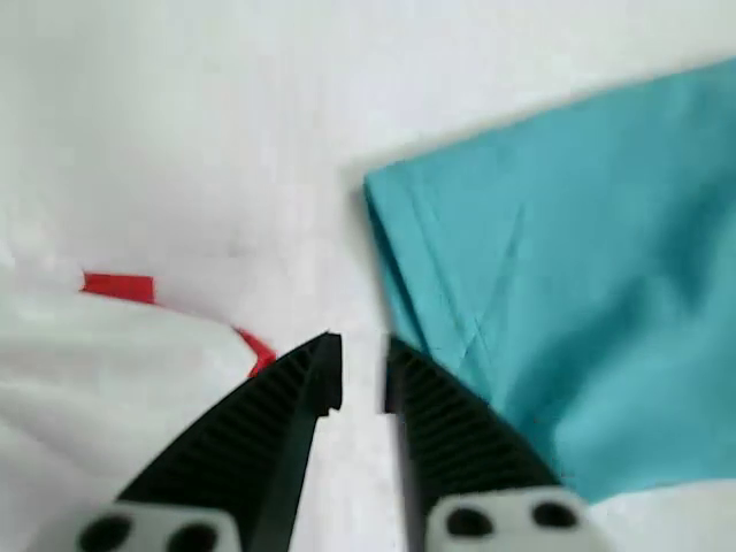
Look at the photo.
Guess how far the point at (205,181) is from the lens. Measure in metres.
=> 0.206 m.
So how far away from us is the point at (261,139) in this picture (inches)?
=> 8.0 in.
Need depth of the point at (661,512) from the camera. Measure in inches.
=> 7.5 in.
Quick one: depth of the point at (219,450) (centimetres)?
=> 9.0 cm.
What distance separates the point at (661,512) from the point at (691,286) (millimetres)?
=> 84 mm.
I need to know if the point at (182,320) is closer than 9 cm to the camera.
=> No.
